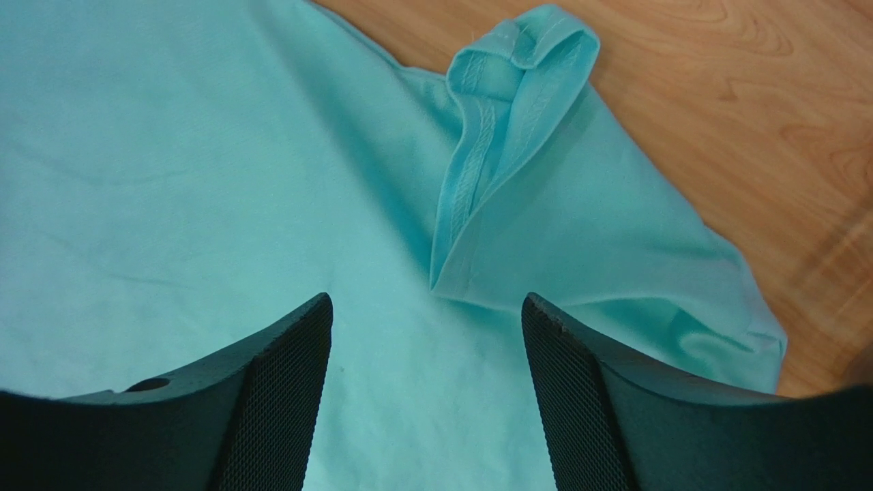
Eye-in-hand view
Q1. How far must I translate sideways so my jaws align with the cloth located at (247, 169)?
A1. 9 centimetres to the left

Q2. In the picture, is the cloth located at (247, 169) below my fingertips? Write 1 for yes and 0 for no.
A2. 0

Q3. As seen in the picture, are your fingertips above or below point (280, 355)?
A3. above

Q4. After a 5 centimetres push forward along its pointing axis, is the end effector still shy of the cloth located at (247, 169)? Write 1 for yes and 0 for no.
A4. 1

